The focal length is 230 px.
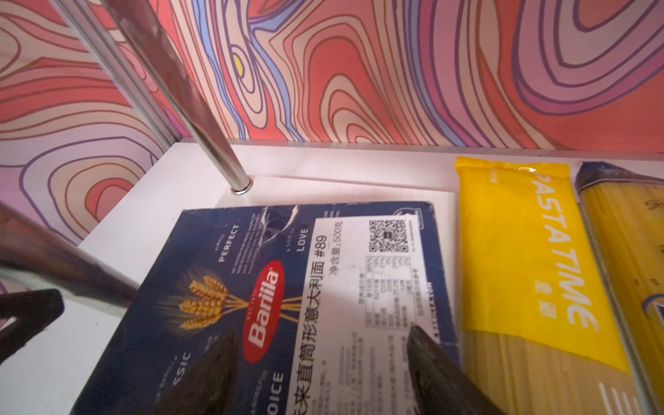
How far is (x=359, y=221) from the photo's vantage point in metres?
0.167

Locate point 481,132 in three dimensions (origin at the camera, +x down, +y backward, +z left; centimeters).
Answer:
(-10.9, -36.3, -25.1)

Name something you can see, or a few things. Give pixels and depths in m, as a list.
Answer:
- yellow bag [514, 251]: 0.167 m
- wide blue box [252, 287]: 0.154 m

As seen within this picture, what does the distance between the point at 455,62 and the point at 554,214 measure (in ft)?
0.729

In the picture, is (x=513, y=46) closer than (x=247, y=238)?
No

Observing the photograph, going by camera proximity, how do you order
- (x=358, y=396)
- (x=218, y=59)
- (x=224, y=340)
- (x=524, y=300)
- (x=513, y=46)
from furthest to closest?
(x=218, y=59), (x=513, y=46), (x=524, y=300), (x=358, y=396), (x=224, y=340)

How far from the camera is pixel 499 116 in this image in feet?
1.111

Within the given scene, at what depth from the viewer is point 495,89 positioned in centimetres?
31.8

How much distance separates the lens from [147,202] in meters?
0.429

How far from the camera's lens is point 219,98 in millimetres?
468

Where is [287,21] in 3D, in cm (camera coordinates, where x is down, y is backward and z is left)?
(-24.8, -33.2, 4.9)

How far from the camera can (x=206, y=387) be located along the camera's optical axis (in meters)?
0.068

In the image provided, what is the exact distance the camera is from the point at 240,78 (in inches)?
16.59

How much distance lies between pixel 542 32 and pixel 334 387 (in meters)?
0.391

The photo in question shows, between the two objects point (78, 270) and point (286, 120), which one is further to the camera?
point (286, 120)

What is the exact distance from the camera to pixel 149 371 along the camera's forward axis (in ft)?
0.457

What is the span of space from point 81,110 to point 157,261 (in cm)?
46.5

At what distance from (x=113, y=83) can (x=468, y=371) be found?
0.699 m
